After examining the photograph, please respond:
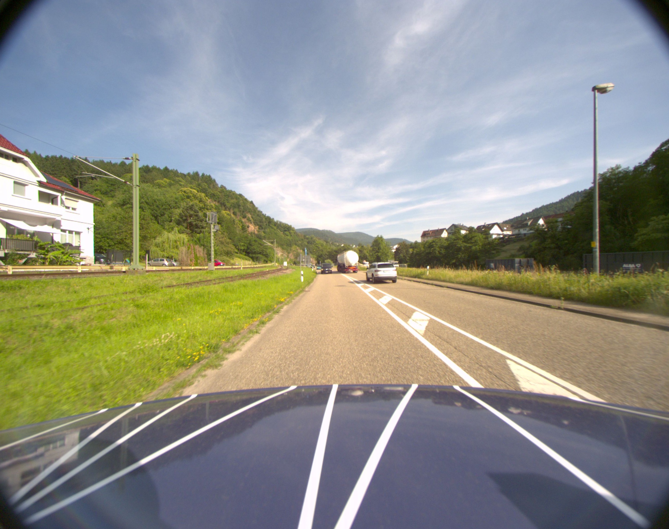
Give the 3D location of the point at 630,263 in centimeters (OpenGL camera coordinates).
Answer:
(2492, 31, -1986)

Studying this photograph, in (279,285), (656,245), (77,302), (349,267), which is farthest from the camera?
(656,245)

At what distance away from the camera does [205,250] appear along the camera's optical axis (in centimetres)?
4614

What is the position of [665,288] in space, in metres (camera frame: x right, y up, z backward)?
(8.52, -0.56, -6.07)

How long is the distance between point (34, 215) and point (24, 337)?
30.0 metres

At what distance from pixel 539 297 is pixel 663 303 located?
3.24 meters

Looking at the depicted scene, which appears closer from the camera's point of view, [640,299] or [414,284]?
[640,299]

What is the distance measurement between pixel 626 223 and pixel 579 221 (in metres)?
19.2

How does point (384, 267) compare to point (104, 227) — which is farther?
point (104, 227)

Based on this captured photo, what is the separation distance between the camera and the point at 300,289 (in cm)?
1529

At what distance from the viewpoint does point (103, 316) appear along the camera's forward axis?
580cm

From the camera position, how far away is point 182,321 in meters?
6.83

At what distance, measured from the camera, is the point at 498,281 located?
40.2ft

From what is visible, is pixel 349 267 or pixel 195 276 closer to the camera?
pixel 195 276

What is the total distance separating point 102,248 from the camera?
42.1 meters

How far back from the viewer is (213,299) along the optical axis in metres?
9.60

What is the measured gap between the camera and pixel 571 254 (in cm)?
6512

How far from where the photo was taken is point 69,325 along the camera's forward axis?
511 centimetres

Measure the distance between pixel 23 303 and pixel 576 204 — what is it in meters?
116

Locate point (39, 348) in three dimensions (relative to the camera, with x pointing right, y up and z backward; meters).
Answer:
(-5.12, -1.40, -4.05)

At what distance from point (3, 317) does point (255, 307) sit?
5827mm

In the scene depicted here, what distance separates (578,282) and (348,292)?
9899 millimetres

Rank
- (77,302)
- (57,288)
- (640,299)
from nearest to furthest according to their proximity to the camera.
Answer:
(640,299) < (77,302) < (57,288)
